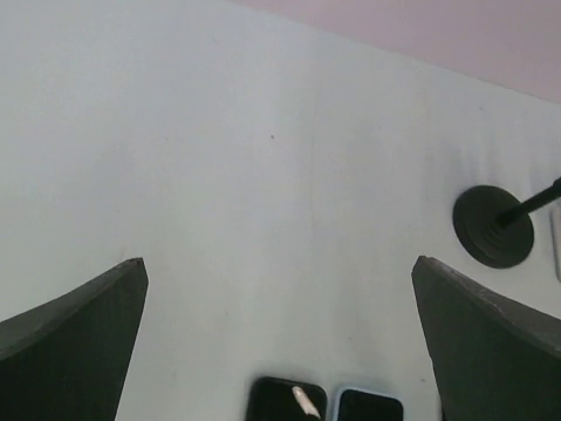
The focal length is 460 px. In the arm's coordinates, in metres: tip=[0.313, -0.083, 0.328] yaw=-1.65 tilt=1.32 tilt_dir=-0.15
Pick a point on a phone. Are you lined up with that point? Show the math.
Phone: at (285, 420)
Going straight down, the gripper lands at: (189, 361)
Gap right in the image ≈ 0.090 m
Gap up in the image ≈ -0.052 m
Image right, in the arm's axes = (cos(yaw), sin(yaw)) = (cos(-1.65), sin(-1.65)) = (-0.079, -0.997)
Image up, in the arm's axes = (-sin(yaw), cos(yaw)) = (0.997, -0.079)
Move = gap right * image right + gap up * image up = 0.090 * (-0.079, -0.997) + (-0.052) * (0.997, -0.079) = (-0.059, -0.086) m
Goal = tip + move = (0.313, -0.083) + (-0.059, -0.086) = (0.254, -0.169) m
Length of the move = sqrt((-0.059)^2 + (-0.086)^2) = 0.104 m
Lined up (within 0.02 m)? 0.104 >= 0.02, so no
